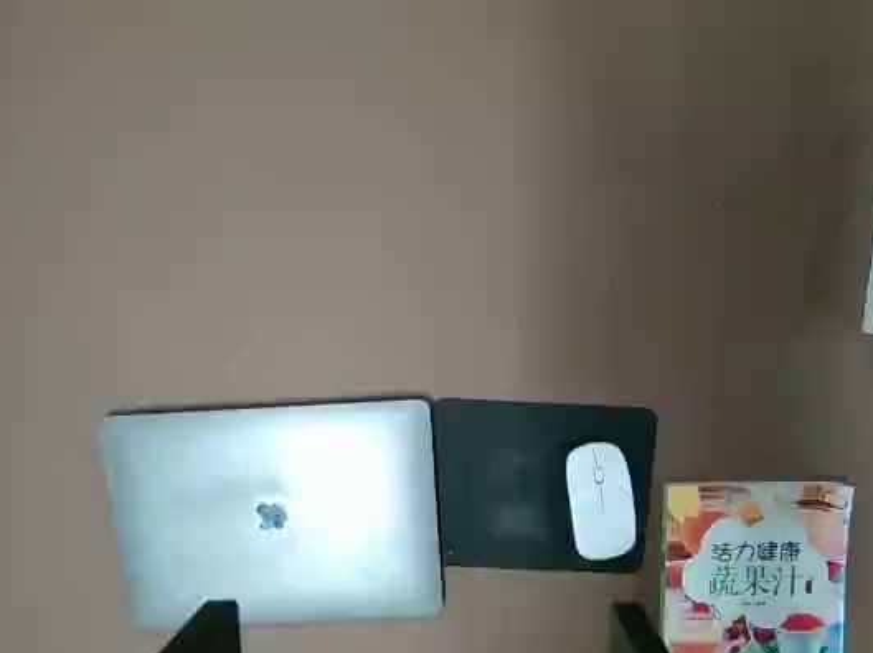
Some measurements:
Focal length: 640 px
(1) relative to the flat silver-grey laptop, is the white mouse left or right in the picture?
Solution: Right
(2) Keeping the white mouse where it is, which way must the thin colourful book be moved to reach it, right or left?
Solution: Left
(3) Assess: is the white mouse narrow enough for a finger spread of 3cm?
Solution: No
